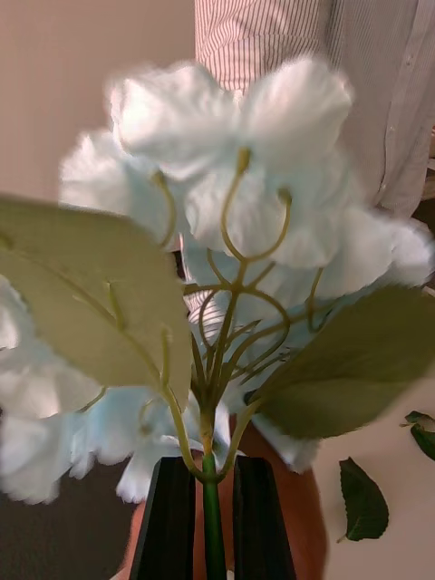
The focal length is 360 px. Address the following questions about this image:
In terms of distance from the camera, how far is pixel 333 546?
405 millimetres

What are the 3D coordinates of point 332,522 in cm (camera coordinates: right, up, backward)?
(14.1, -28.2, -42.7)

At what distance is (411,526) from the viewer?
437 mm

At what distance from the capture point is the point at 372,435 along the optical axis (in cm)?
53.8

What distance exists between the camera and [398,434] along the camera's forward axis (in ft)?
1.786

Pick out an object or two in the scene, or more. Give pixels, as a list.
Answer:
- blue flower (236, 199)
- striped shirt (272, 37)

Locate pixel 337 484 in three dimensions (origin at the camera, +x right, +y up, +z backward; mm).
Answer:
(162, -258, -467)

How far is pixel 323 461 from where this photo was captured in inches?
19.27

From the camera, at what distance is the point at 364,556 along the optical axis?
0.403 metres

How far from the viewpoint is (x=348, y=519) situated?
41.2cm

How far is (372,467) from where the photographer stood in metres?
0.495
